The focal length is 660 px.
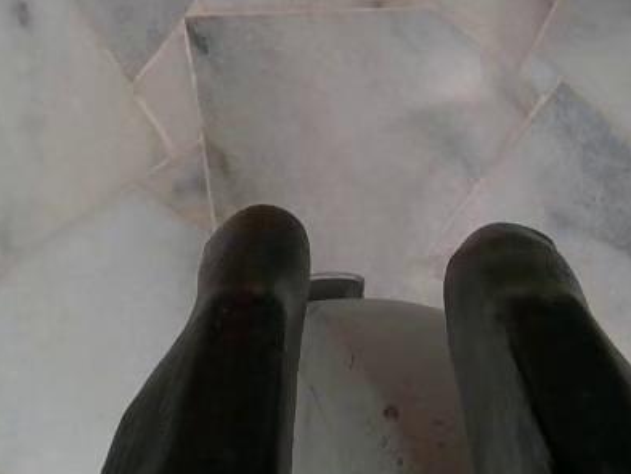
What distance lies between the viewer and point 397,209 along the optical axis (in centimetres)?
65.3

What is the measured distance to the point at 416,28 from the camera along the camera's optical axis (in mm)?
658

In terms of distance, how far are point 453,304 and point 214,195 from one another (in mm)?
551

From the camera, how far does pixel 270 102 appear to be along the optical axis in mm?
639

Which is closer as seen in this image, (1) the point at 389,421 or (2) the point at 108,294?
(1) the point at 389,421

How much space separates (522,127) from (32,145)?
19.03 inches

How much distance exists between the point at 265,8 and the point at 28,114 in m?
0.247

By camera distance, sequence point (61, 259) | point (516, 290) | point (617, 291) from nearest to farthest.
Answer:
point (516, 290), point (61, 259), point (617, 291)

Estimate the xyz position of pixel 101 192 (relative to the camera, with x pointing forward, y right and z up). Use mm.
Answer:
(621, -201, 43)

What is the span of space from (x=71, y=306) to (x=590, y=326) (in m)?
0.606

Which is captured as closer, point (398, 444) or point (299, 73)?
point (398, 444)

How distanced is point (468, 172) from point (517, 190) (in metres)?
0.057

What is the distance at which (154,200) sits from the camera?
24.61 inches

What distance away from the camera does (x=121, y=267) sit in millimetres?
622

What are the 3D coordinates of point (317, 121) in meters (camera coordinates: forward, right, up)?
(0.644, 0.002, 0.114)

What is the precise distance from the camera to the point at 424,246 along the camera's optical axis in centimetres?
65.6

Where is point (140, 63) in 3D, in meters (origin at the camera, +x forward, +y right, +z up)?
(0.625, -0.167, 0.166)

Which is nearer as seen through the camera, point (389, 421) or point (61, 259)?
point (389, 421)

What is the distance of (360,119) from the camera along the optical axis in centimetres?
65.0

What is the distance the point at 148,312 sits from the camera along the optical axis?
624mm

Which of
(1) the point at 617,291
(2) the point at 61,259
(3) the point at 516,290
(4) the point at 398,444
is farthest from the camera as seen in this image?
(1) the point at 617,291

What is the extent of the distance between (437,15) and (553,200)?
0.225 m

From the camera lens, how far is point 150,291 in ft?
2.049
